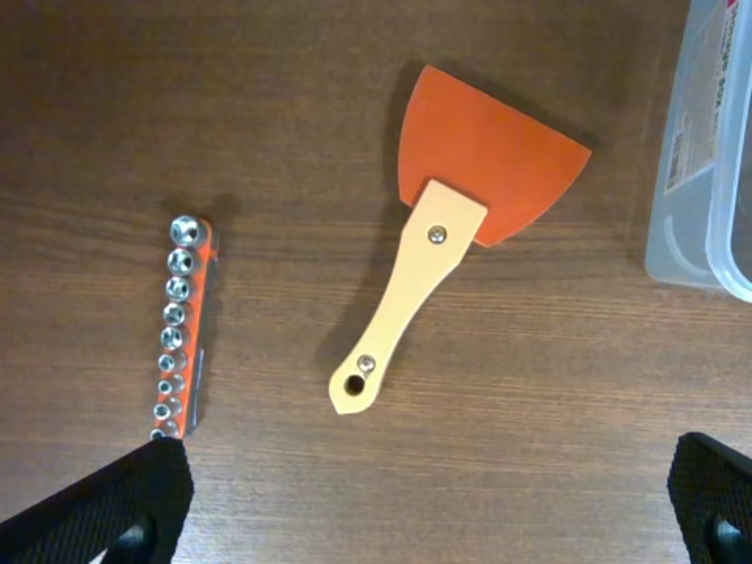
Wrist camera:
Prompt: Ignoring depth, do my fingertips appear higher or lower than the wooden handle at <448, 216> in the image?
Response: Lower.

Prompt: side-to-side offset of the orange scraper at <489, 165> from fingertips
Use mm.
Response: 29 mm right.

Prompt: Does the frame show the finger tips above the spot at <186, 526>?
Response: Yes.

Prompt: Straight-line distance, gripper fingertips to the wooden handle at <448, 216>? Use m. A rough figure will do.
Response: Roughly 0.18 m.

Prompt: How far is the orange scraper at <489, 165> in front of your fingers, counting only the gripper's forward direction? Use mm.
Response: Roughly 193 mm.

